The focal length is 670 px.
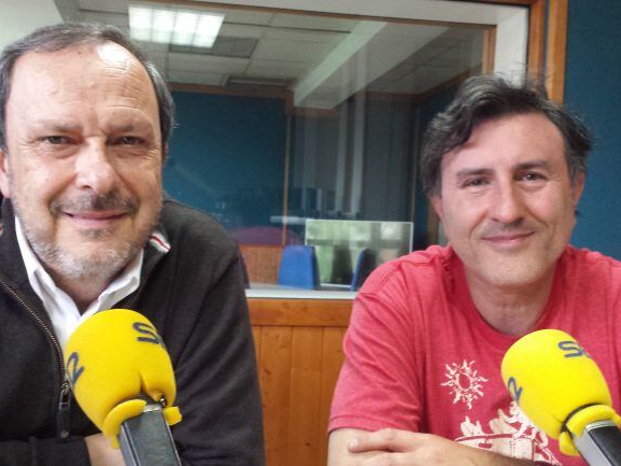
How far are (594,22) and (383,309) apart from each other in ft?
6.67

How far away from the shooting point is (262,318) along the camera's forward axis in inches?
107

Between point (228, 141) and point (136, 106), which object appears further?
point (228, 141)

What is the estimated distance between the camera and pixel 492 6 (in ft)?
9.38

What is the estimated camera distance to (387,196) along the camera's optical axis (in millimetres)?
4011

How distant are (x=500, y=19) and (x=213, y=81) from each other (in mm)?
1535

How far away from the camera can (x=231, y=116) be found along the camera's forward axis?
3.78m

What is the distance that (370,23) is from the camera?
129 inches

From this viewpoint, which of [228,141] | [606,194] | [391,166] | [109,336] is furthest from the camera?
[391,166]

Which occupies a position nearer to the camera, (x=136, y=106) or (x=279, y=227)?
(x=136, y=106)

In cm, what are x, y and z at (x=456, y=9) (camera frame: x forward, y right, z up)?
(288, 63, 96)

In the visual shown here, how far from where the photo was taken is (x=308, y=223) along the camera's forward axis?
364 cm

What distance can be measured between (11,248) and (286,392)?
5.61 ft

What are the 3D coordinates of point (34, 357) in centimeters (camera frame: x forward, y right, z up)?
(118, -50, -22)

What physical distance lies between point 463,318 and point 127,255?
0.69 m

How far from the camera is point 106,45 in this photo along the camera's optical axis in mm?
1218

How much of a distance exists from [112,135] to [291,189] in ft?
8.78

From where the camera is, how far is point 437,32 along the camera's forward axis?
10.7 ft

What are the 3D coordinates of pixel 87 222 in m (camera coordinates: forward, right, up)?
(1.17, -0.39, 0.02)

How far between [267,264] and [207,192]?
55cm

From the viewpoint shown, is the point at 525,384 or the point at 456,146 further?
the point at 456,146

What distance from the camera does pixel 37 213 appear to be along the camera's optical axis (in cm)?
117

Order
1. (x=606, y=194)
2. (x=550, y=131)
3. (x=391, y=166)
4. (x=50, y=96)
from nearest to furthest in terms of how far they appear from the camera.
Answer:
1. (x=50, y=96)
2. (x=550, y=131)
3. (x=606, y=194)
4. (x=391, y=166)
